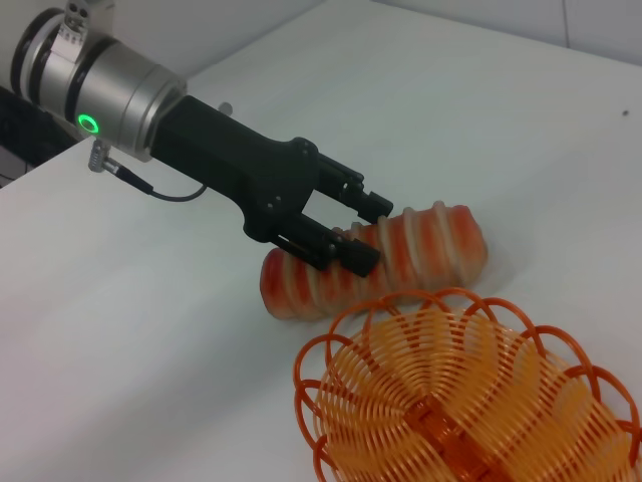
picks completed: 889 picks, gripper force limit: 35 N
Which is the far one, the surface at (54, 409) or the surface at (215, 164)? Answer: surface at (54, 409)
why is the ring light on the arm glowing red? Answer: it's glowing green, not red
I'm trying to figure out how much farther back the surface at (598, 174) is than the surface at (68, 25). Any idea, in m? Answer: 0.115
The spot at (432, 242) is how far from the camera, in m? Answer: 0.371
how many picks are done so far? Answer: 889 picks
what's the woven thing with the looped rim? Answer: an orange basket
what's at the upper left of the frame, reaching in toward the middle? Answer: It's a robot arm with a black two-finger gripper.
